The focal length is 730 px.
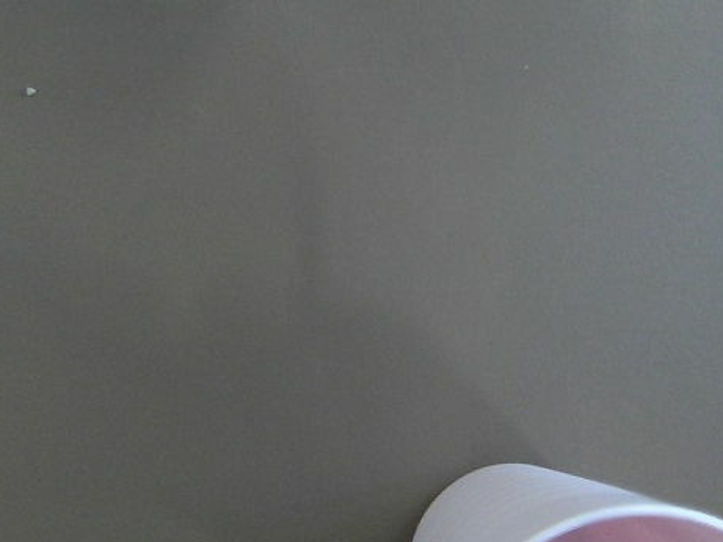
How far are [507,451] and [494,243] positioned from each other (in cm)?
6.0

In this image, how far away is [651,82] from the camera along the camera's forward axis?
219mm

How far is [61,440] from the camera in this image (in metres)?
0.201

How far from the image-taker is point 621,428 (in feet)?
0.698

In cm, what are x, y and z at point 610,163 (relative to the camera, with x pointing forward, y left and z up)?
(21.6, -7.4, 3.2)

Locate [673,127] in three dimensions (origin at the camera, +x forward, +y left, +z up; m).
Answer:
(0.218, -0.094, 0.043)

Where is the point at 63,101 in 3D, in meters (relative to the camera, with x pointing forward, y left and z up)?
(0.206, 0.085, 0.049)

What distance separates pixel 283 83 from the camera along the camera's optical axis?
0.690 ft

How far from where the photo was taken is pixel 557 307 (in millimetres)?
213

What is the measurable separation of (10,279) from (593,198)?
168 millimetres

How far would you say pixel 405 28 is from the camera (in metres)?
0.214

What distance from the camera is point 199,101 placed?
0.208 meters

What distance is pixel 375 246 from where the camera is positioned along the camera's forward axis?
21.0cm

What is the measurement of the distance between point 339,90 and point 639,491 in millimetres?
144

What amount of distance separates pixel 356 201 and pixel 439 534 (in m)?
0.092

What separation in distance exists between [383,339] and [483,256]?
0.124 ft

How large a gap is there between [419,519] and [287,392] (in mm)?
51

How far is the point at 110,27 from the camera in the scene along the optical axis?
0.681 ft
